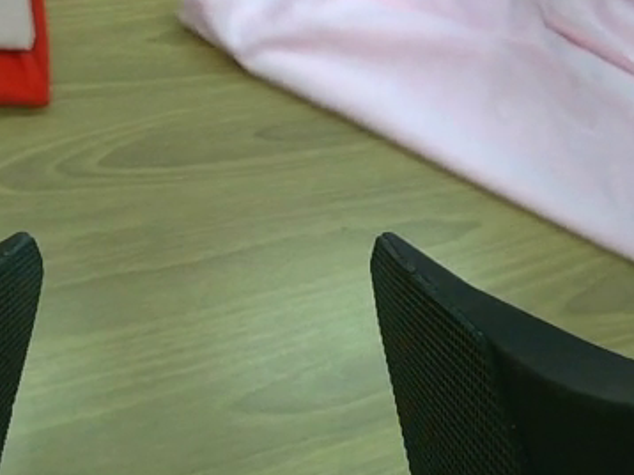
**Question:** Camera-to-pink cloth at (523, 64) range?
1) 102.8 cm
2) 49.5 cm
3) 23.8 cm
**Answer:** 2)

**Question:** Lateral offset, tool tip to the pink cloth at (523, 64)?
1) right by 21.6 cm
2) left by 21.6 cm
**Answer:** 1)

